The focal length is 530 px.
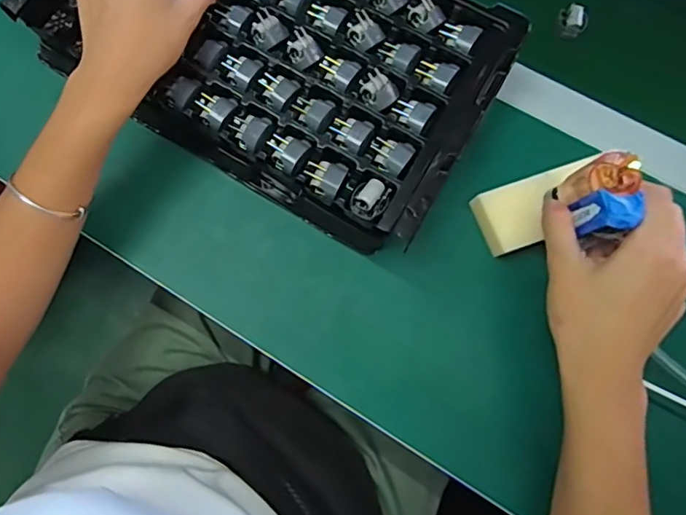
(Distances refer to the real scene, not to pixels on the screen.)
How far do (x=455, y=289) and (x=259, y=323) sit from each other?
162 millimetres

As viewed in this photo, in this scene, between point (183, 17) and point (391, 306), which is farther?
point (391, 306)

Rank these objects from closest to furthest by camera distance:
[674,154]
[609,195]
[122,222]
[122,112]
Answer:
1. [122,112]
2. [609,195]
3. [122,222]
4. [674,154]

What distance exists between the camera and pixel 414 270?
46.1cm

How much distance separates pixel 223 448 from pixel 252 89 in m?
0.299

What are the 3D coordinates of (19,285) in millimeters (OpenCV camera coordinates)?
(-227, 21, 352)

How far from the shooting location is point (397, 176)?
0.386 meters

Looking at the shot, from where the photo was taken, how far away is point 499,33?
400 millimetres

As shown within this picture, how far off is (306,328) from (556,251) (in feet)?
0.644

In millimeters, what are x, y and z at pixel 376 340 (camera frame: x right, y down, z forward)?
(24, 65, 454)

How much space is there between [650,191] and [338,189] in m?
0.201

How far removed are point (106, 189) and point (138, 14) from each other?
0.540 ft

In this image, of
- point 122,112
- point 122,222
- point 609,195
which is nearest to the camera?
point 122,112

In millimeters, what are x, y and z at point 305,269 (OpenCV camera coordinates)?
(-34, 8, 453)

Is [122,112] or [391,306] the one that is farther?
[391,306]

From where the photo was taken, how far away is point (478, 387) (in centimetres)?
44.3

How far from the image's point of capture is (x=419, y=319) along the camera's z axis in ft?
1.493

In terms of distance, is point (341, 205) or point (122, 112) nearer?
point (122, 112)

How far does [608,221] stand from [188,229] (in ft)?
1.011

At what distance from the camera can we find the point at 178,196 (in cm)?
44.1

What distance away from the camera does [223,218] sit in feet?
1.468

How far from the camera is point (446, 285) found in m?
0.460

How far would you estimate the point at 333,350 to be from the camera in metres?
0.453
